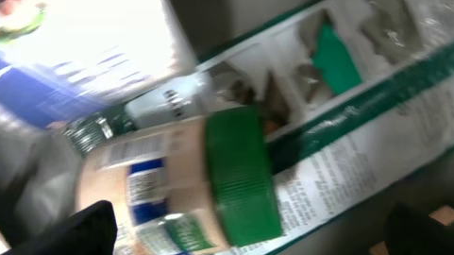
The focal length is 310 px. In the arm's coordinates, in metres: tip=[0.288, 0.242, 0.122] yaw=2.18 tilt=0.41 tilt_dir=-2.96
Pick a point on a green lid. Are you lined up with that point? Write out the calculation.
Green lid: pixel (240, 168)
Where the gripper would land: (234, 187)
Gap right in the image ≈ 0.003 m
Gap up in the image ≈ 0.006 m
Image right, in the arm's axes = (cos(yaw), sin(yaw)) = (cos(2.18), sin(2.18)) = (-0.572, 0.820)
Image up, in the arm's axes = (-sin(yaw), cos(yaw)) = (-0.820, -0.572)
Move = gap right × image right + gap up × image up = 0.003 × (-0.572, 0.820) + 0.006 × (-0.820, -0.572) = (-0.007, -0.001) m
New position = tip + move = (0.288, 0.242) + (-0.007, -0.001) = (0.281, 0.241) m
Distance to move = √((-0.007)² + (-0.001)²) = 0.007 m
Lined up (within 0.02 m)? 0.007 < 0.02, so yes
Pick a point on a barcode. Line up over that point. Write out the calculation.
Barcode: pixel (143, 149)
Where the gripper would land: (234, 187)
Gap right in the image ≈ -0.037 m
Gap up in the image ≈ 0.012 m
Image right, in the arm's axes = (cos(yaw), sin(yaw)) = (cos(2.18), sin(2.18)) = (-0.572, 0.820)
Image up, in the arm's axes = (-sin(yaw), cos(yaw)) = (-0.820, -0.572)
Move = gap right × image right + gap up × image up = -0.037 × (-0.572, 0.820) + 0.012 × (-0.820, -0.572) = (0.011, -0.037) m
New position = tip + move = (0.288, 0.242) + (0.011, -0.037) = (0.299, 0.205) m
Distance to move = √(0.011² + (-0.037)²) = 0.039 m
Lined up before the move (within 0.02 m)? 0.039 ≥ 0.02, so no
